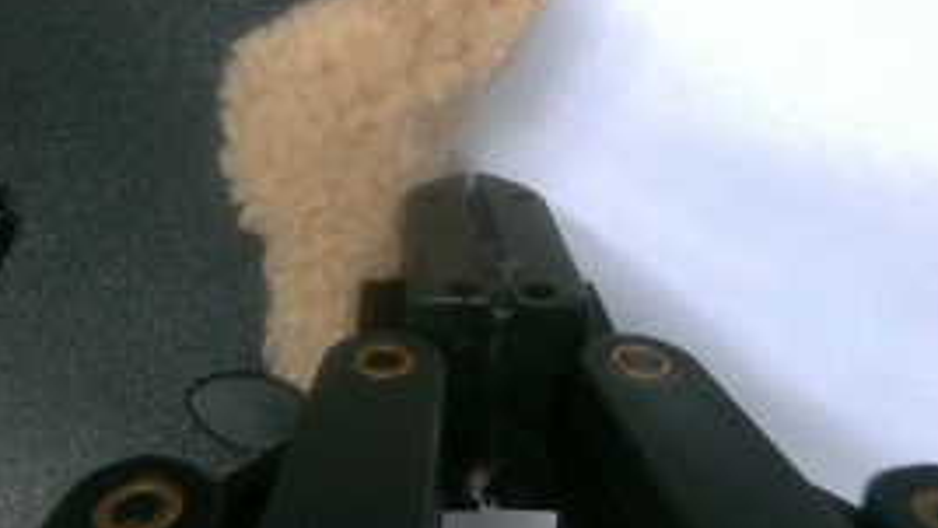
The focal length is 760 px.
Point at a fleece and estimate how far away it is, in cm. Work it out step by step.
Position in the image: (358, 75)
Edges: (295, 8), (473, 104)
Span in the image = √((473 - 295)² + (104 - 8)²) = 202 px
Actual span ≈ 3.1 cm
Distance from the camera = focal length × actual span / span in the image = 760 × 3.1 / 202 = 11.7 cm
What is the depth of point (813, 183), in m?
0.131
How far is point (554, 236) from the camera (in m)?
0.088
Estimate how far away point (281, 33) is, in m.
0.113
